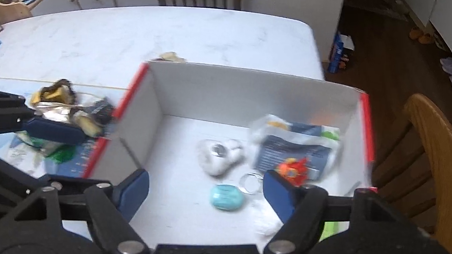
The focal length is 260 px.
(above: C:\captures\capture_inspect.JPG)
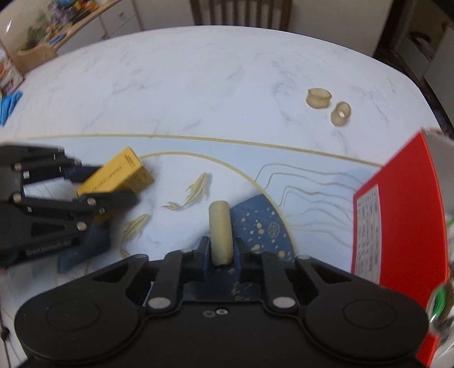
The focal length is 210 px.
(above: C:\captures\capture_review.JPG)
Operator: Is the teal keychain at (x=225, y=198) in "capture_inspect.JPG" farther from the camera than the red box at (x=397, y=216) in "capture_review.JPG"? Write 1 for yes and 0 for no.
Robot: 1
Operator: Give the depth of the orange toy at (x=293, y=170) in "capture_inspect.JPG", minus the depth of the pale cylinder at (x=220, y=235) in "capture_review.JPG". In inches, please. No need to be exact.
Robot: 6 inches
